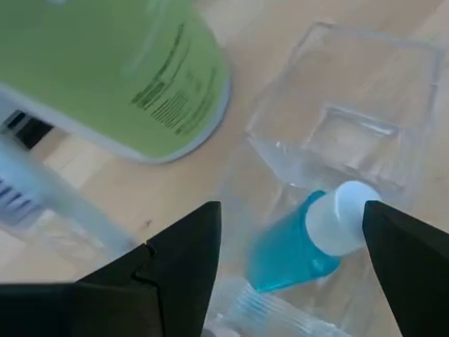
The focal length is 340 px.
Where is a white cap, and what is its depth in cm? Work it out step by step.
Position in the image: (334, 217)
Edge pixels: (327, 253), (352, 180)
Size in pixels = √((352 − 327)² + (253 − 180)²) = 77 px
Physical size ≈ 2.7 cm
Depth = focal length × physical size ÷ size in pixels = 340 × 2.7 ÷ 77 = 11.9 cm
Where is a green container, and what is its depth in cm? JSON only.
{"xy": [83, 36], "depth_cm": 12.1}
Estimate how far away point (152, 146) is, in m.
0.20
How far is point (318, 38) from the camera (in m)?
0.23
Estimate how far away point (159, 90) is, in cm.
16.6
